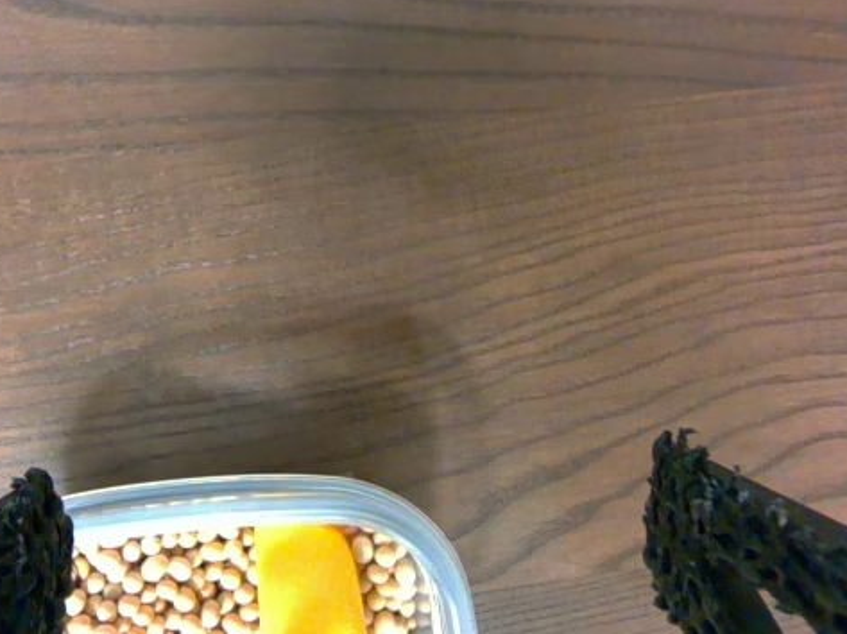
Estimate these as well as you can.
the yellow scoop located at (307, 572) L-R distance from jaws (m): 0.010 to the left
L/R offset from the gripper to the container located at (240, 500) (m): 0.028 to the left
wrist frame vert delta from the tool axis to the yellow scoop located at (307, 572) (m): 0.070 down
the container located at (240, 500) forward offset from fingertips along the approach axis (m): 0.053
